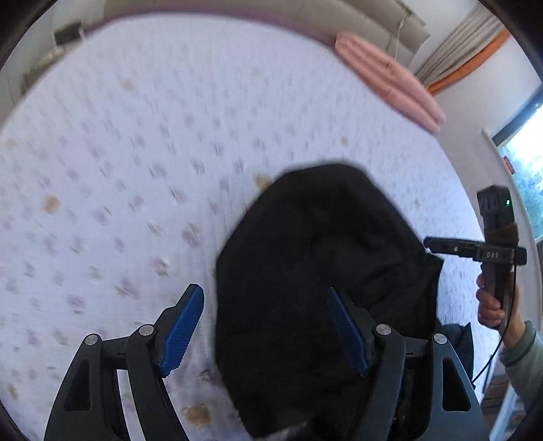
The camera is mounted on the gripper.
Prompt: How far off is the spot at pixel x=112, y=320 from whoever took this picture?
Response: roughly 11.0 centimetres

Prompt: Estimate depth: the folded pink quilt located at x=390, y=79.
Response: roughly 54.9 centimetres

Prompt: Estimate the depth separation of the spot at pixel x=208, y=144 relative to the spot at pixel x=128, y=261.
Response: roughly 7.3 centimetres

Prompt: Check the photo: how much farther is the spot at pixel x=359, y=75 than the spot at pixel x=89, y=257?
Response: roughly 53.2 centimetres

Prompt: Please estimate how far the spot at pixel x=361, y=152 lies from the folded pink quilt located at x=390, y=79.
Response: roughly 59.5 centimetres

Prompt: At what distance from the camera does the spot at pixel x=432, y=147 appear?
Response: roughly 67.4 centimetres

